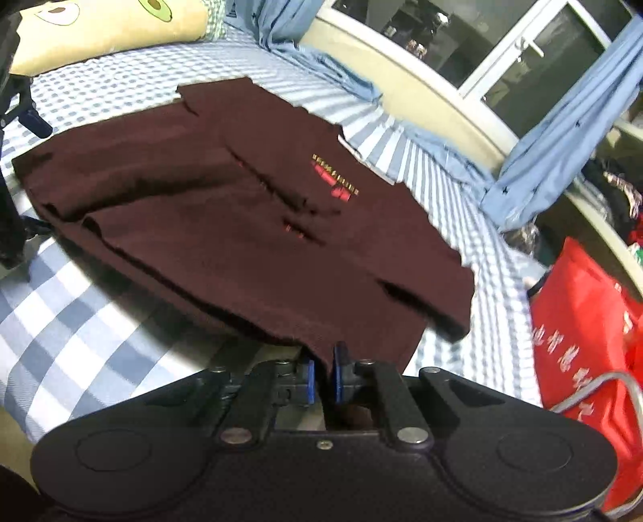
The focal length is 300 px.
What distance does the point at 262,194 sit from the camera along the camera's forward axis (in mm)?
346

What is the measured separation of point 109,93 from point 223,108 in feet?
0.716

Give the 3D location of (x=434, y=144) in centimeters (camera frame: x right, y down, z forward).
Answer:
(47.4, -58.0, 116.0)

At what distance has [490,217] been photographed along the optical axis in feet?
3.324

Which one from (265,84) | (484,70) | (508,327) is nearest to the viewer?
(508,327)

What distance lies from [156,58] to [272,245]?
64.3 cm

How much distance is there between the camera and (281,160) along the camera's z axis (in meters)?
0.426

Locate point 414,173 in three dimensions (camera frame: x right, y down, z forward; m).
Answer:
(0.254, -0.300, 0.805)

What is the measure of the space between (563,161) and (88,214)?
1.387 metres

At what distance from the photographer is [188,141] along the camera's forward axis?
31.8cm

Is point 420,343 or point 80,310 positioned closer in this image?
point 80,310

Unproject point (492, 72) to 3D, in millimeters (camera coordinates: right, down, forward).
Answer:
(785, -967, 1005)

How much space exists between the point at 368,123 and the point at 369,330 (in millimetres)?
830

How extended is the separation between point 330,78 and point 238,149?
937 mm

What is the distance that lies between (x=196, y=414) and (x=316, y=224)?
0.339 meters

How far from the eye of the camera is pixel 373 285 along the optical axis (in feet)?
1.190

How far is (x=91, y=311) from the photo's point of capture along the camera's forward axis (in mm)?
181

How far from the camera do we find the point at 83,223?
0.588 feet

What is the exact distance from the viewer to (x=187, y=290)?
0.172 m

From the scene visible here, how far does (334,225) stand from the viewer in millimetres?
404

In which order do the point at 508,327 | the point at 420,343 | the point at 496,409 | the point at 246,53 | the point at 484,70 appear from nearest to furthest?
1. the point at 496,409
2. the point at 420,343
3. the point at 508,327
4. the point at 246,53
5. the point at 484,70

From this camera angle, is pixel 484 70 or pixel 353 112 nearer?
pixel 353 112

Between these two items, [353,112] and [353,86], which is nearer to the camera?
[353,112]
